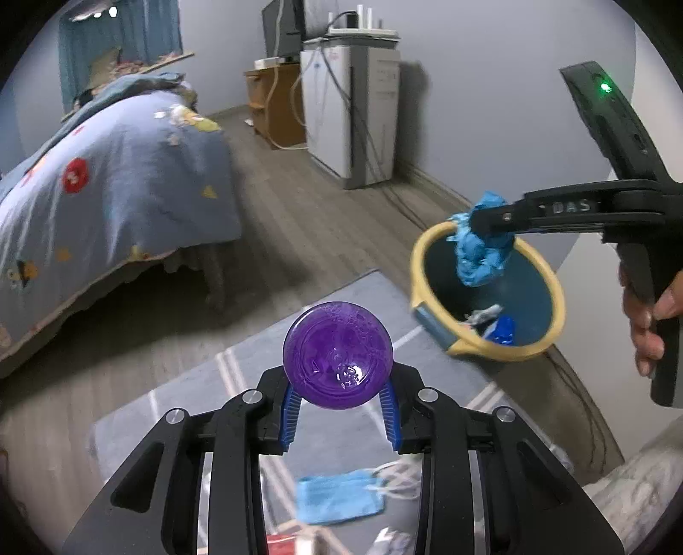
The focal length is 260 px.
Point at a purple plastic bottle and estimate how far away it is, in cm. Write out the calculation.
Location: (337, 355)
Opposite edges: (282, 355), (393, 355)
Size in pixels = 393 − 282 = 111 px
Real size ≈ 3.5 cm
Depth = focal length × real size ÷ size in pixels = 260 × 3.5 ÷ 111 = 8.2 cm
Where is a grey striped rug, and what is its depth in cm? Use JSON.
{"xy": [213, 392], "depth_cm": 27.0}
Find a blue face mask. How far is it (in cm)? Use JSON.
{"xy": [341, 497], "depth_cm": 18.2}
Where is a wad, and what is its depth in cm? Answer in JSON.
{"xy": [480, 255], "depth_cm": 17.9}
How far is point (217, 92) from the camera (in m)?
2.071
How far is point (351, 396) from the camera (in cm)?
7.7
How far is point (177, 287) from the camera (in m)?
0.676
